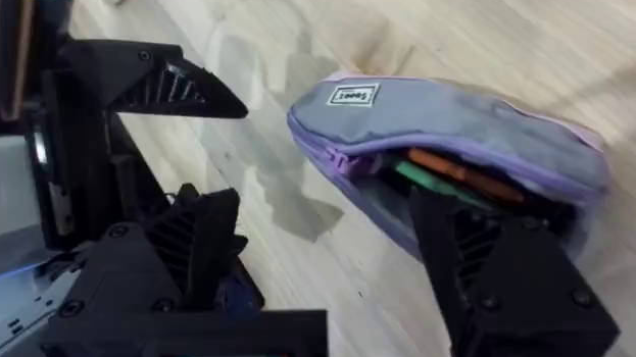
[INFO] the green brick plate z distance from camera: Not in frame.
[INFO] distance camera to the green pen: 25.3 cm.
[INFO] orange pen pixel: x=455, y=167
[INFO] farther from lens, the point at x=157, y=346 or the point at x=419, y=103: The point at x=419, y=103.
